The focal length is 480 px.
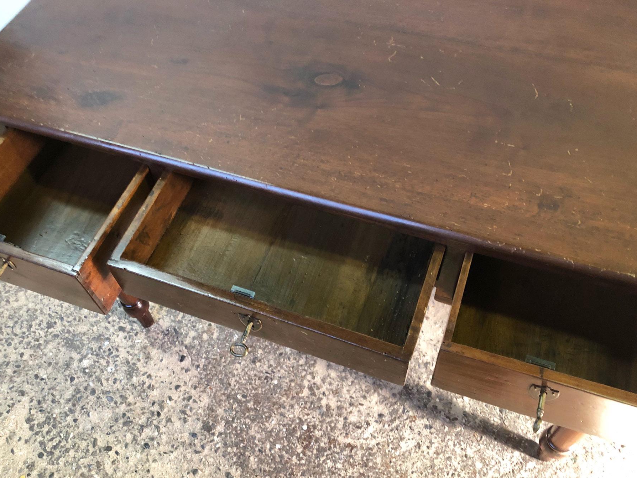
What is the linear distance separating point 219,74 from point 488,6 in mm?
499

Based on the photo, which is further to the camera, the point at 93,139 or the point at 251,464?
the point at 251,464

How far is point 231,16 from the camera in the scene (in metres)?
0.88

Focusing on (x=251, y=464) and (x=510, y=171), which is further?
(x=251, y=464)

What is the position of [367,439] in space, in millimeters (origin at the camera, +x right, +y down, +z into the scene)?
(106, 437, 1053)

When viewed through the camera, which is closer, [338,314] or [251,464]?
[338,314]

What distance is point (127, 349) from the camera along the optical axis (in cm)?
115

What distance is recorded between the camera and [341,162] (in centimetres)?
71

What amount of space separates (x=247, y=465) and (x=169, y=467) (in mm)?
166

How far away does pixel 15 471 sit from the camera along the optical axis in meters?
1.00

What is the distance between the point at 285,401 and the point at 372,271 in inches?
16.7

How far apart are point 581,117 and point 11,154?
3.20ft

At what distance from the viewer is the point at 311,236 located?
2.97 feet

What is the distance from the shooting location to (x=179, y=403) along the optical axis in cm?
109

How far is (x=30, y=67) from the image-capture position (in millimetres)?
828

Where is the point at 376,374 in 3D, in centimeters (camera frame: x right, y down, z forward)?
(9, 20, 72)

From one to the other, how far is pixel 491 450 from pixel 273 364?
51 cm

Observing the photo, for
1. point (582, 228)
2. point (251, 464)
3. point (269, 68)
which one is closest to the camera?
point (582, 228)

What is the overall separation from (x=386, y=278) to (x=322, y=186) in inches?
9.7

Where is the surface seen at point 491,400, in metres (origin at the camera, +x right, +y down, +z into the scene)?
(0.27, 0.25, 0.75)

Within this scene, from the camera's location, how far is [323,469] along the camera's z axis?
102cm

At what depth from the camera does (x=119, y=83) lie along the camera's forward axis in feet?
2.63

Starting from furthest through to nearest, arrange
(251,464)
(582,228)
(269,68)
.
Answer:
1. (251,464)
2. (269,68)
3. (582,228)
